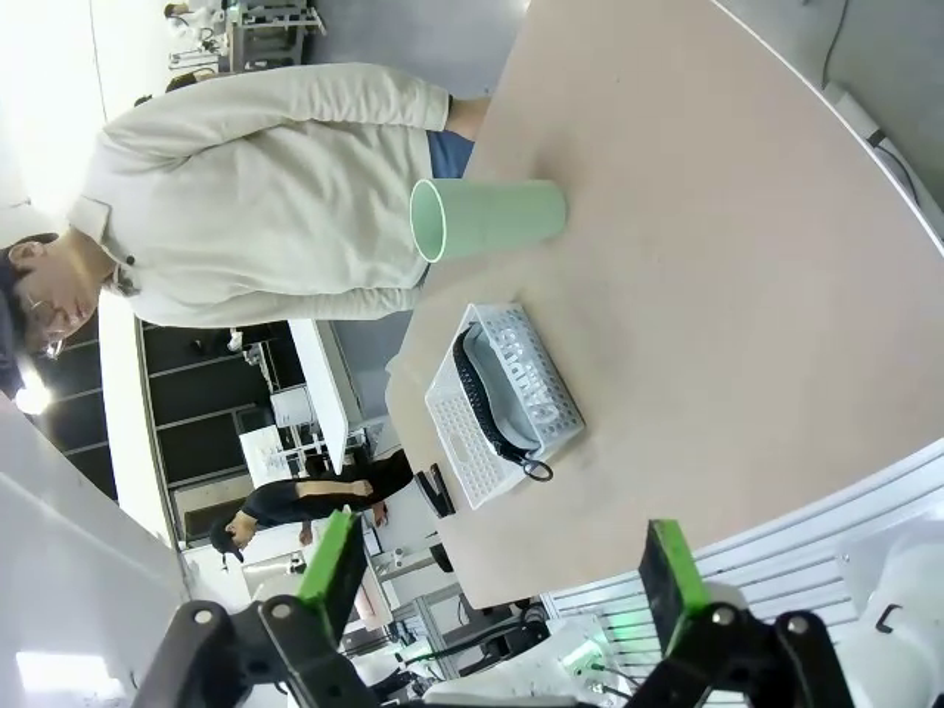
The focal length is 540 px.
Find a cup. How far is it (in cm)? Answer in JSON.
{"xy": [487, 220], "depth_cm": 48.6}
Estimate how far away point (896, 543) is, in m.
0.355
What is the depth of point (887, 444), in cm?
29.8
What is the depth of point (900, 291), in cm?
27.5
